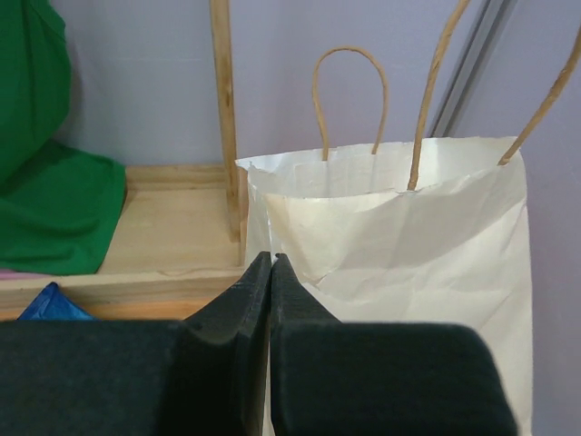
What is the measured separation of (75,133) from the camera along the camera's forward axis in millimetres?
562

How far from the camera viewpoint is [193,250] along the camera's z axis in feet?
1.813

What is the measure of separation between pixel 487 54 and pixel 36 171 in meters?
0.653

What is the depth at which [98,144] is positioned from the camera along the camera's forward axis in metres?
0.581

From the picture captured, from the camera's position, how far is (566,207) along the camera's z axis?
1.218 ft

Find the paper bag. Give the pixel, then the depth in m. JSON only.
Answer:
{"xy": [408, 245], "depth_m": 0.205}

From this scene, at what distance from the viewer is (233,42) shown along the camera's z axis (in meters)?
0.477

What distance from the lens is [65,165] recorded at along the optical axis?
541mm

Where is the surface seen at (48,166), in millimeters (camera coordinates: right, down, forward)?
(-353, -72, 516)

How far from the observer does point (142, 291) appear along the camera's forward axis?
473mm

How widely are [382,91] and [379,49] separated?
0.067 metres

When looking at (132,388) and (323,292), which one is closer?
(132,388)

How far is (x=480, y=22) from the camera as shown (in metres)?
0.466

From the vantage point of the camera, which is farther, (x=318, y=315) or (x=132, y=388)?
(x=318, y=315)

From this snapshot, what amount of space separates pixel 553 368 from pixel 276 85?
500 mm

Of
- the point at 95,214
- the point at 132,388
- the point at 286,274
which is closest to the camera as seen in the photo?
the point at 132,388

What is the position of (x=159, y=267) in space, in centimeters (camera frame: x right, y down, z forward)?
(-19.3, 7.8, 52.7)

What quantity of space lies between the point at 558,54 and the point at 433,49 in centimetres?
16.1
